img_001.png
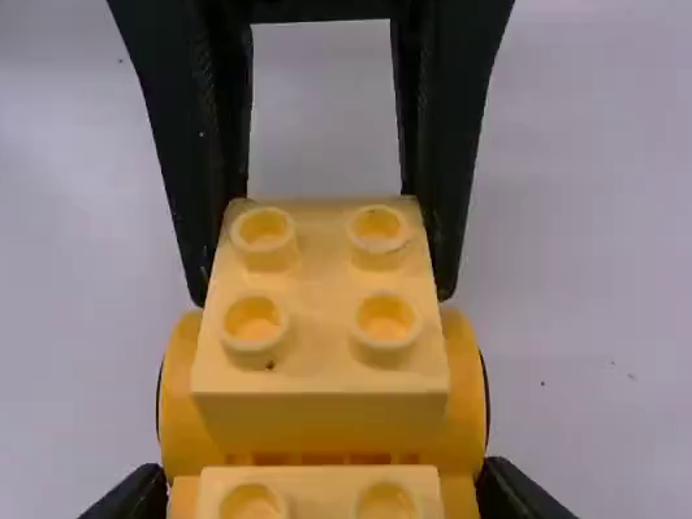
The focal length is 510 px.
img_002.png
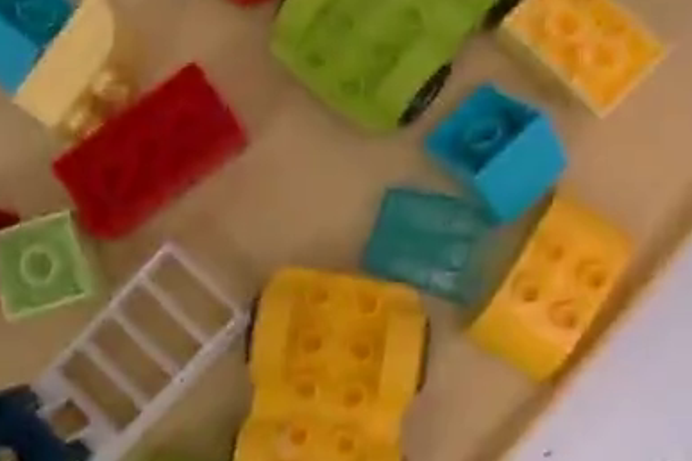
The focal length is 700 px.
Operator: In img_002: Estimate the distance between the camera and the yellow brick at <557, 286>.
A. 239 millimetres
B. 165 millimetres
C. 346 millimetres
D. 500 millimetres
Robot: A
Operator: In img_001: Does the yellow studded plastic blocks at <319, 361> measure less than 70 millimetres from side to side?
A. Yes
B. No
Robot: A
